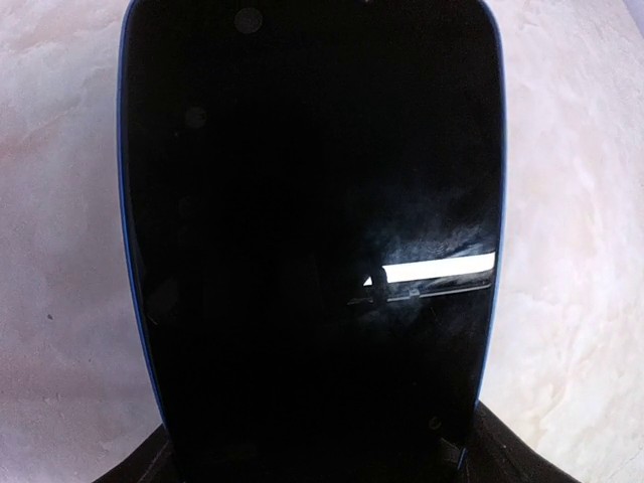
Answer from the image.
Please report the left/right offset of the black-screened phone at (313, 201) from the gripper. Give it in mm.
Left by 3 mm.
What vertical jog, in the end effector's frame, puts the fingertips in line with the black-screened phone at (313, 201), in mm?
Up by 67 mm.
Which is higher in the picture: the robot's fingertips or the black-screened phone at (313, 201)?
The black-screened phone at (313, 201).
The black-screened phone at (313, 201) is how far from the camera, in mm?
60 mm.
